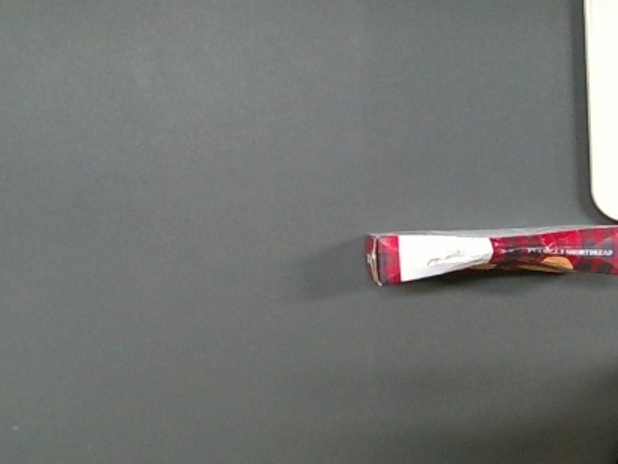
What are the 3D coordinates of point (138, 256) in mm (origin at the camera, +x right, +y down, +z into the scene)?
(-171, 25, 579)

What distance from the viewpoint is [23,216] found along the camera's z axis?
1.903 ft

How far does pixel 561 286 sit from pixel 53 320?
51.2 cm

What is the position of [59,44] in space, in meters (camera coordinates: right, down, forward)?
(-0.241, -0.179, 0.572)

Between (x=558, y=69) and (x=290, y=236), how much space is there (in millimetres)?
296

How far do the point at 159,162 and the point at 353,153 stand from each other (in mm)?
189

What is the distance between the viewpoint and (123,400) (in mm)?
587

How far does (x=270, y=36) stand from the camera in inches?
22.34

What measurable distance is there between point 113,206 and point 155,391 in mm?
193

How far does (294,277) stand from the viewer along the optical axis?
0.58m

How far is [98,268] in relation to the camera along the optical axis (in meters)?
0.58

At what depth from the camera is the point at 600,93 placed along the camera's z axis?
1.840 ft

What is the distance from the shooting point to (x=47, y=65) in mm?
573

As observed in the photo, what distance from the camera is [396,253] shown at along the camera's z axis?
18.52 inches

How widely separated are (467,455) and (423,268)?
23.8 centimetres

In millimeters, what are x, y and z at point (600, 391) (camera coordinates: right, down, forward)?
(293, 160, 577)

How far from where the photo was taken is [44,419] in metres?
0.59

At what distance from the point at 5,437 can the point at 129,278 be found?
22.4 cm
